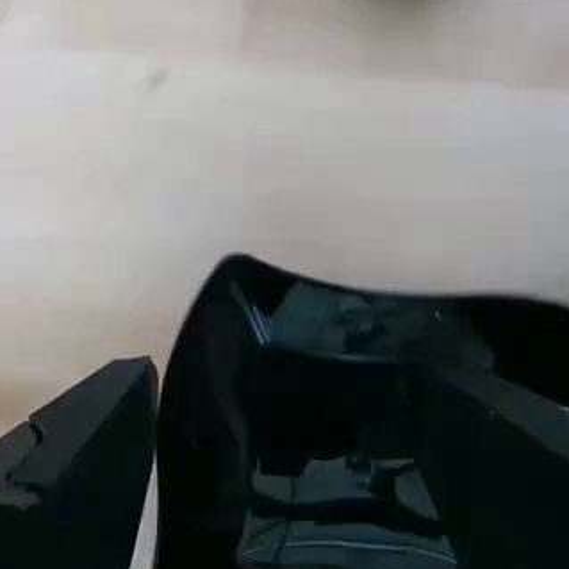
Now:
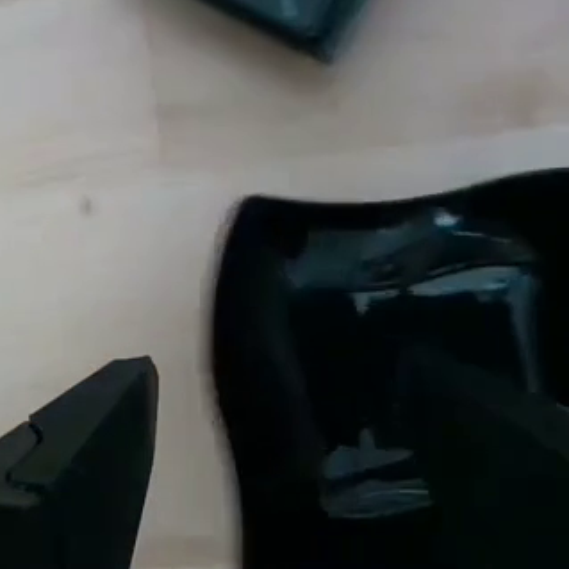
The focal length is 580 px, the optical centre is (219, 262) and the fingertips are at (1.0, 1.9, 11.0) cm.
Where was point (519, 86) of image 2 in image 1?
out of view
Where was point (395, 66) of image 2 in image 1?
[493, 2]
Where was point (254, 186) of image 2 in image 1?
[323, 100]
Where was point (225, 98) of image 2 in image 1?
[319, 2]
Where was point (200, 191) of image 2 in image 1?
[269, 90]
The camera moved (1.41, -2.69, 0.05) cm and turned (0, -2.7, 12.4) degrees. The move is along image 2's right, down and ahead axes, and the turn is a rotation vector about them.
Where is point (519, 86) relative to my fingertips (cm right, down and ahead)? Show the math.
Match in image 1: out of view, so can't triangulate
Depth by eye ≈ 12.4 cm
Right of the camera = (x - centre x) × depth / focal length = (519 - 219) × 12.4 / 580 = 6.4 cm
Down from the camera = (y - centre y) × depth / focal length = (86 - 262) × 12.4 / 580 = -3.8 cm
Offset = (right, down, depth) - fingertips = (6.4, -3.8, 12.4) - (1.0, 1.9, 11.0) = (5.4, -5.7, 1.4) cm
Would closing now pinch that exact spot? no
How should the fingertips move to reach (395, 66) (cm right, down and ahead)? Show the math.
Match in image 1: (493, 2)
Lens distortion: small
Corrected for the turn = (493, 2) rotated by (0, 2.7, -12.4) degrees = (463, -60)
Parallax in y = -60 - 66 = -126 px
Pixels from centre = -60 - 262 = -322 px
Depth = (focal length × move down - pixels from centre × move ahead) / parallax = (580 × (-2.69) - (-322) × 0.05) / (-126) = (-1560.2 - (-16.1)) / (-126) = -1544.1 / (-126) = 12.3 cm
Right of the camera = (x - centre x) × depth / focal length = (395 - 219) × 12.3 / 580 = 3.7 cm
Down from the camera = (y - centre y) × depth / focal length = (66 - 262) × 12.3 / 580 = -4.2 cm
Offset = (right, down, depth) - fingertips = (3.7, -4.2, 12.3) - (1.0, 1.9, 11.0) = (2.7, -6.1, 1.3) cm
Would closing now pinch that exact spot? no
